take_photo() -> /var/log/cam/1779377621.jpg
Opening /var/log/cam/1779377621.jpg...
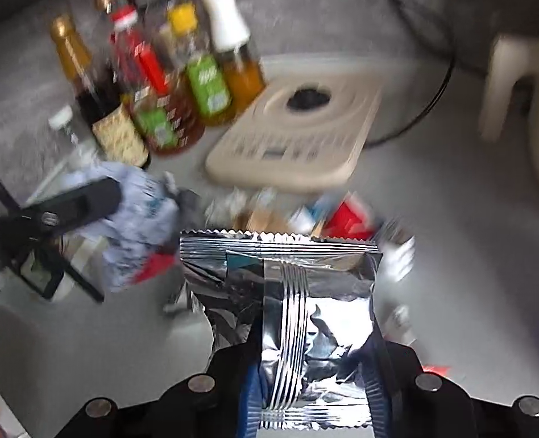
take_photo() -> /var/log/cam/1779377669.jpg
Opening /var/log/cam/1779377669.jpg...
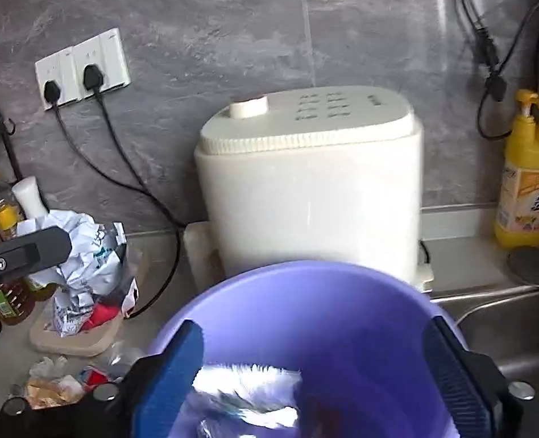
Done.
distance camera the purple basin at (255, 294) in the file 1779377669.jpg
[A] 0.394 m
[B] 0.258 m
[B] 0.258 m

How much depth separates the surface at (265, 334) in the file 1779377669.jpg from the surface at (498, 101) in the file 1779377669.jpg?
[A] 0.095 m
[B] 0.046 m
[A] 0.095 m

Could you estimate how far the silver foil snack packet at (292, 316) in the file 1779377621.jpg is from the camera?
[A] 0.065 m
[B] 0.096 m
[B] 0.096 m

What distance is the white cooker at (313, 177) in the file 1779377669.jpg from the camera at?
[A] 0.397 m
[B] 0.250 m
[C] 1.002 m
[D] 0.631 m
[B] 0.250 m

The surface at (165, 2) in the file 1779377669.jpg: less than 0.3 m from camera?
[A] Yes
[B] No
[B] No

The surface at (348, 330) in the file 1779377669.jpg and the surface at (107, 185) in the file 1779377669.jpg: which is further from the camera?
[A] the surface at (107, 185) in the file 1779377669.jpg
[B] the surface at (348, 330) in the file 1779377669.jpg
[A] the surface at (107, 185) in the file 1779377669.jpg

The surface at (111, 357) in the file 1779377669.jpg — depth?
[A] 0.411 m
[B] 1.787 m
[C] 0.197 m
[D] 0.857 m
[A] 0.411 m

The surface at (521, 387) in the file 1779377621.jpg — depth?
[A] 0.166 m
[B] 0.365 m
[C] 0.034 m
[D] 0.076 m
[A] 0.166 m

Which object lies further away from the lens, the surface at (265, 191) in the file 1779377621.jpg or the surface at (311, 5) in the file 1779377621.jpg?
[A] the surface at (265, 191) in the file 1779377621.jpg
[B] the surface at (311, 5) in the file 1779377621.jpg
[B] the surface at (311, 5) in the file 1779377621.jpg

